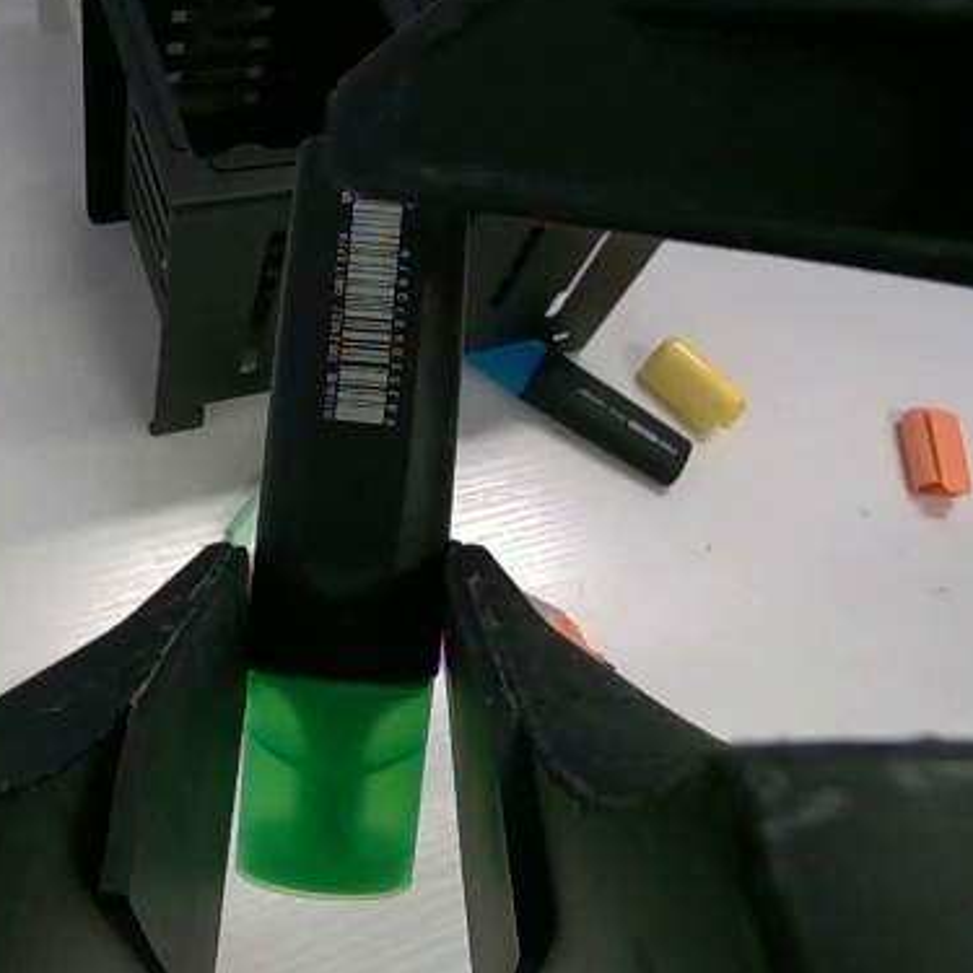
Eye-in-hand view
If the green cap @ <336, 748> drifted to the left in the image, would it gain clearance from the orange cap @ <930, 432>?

yes

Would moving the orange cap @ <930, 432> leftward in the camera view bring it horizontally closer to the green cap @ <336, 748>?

yes

